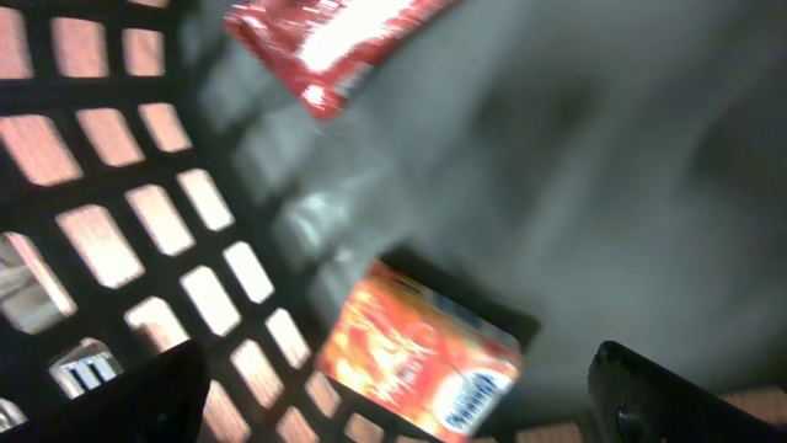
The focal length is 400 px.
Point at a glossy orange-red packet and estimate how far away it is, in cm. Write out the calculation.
Pixel: (418, 362)
Edge pixels: (342, 313), (499, 400)
Apparent size = √((499 - 342)² + (400 - 313)²) = 179 px
Physical size ≈ 7.2 cm
Depth = focal length · physical size / apparent size = 400 · 7.2 / 179 = 16.1 cm
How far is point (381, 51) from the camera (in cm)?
14.9
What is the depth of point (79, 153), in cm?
12.1
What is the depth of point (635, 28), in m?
0.13
